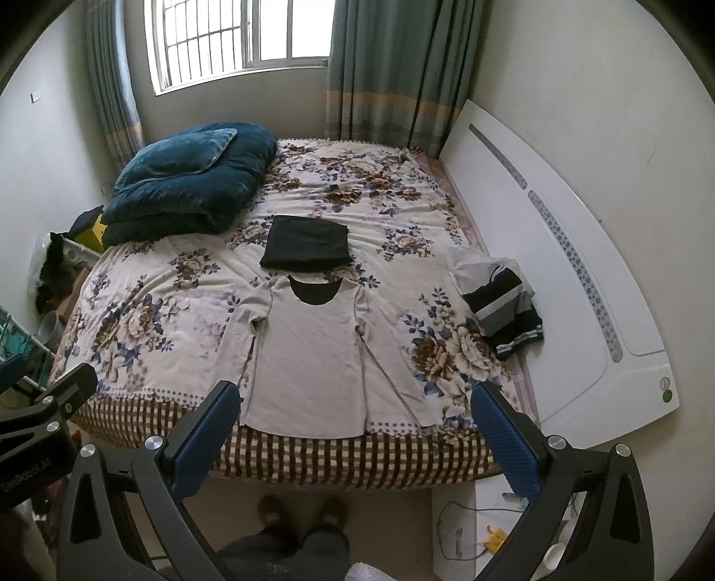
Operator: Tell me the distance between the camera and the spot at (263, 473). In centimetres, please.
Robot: About 61.5 cm.
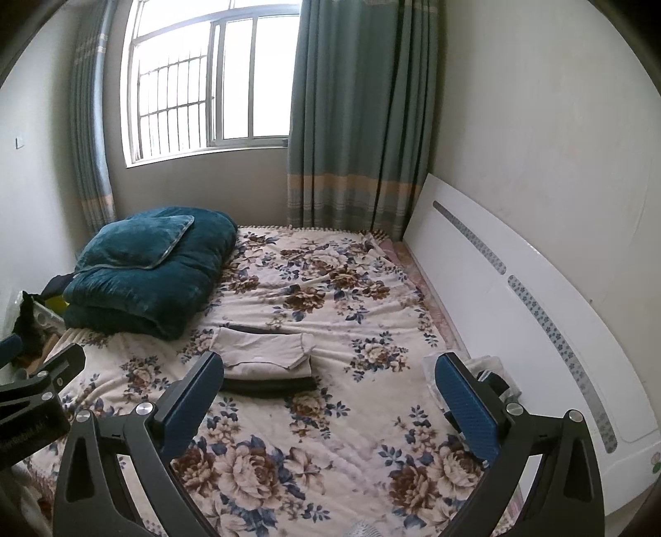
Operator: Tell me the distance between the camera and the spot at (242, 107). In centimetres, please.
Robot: About 130.1 cm.
